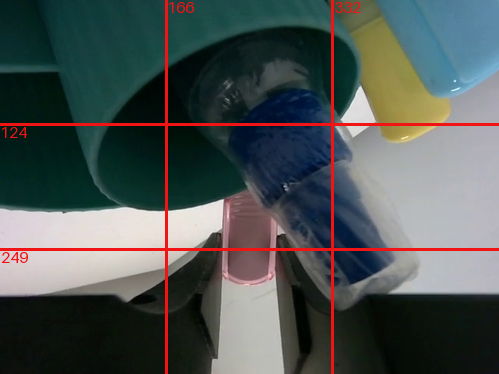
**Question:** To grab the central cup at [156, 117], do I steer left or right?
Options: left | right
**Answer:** left

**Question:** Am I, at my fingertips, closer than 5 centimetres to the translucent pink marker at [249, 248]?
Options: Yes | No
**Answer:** Yes

